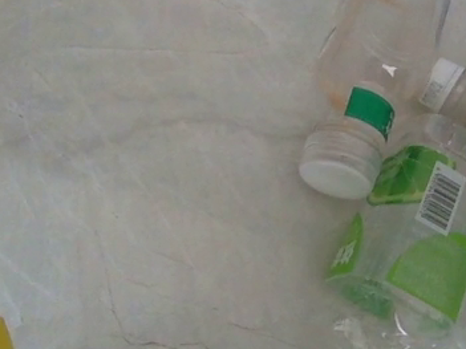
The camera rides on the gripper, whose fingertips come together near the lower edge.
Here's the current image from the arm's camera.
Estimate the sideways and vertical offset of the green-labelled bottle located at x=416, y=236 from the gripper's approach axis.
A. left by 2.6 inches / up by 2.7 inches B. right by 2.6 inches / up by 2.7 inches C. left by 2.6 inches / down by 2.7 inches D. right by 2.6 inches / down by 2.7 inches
D
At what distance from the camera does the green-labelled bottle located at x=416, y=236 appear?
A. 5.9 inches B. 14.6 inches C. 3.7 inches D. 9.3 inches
D
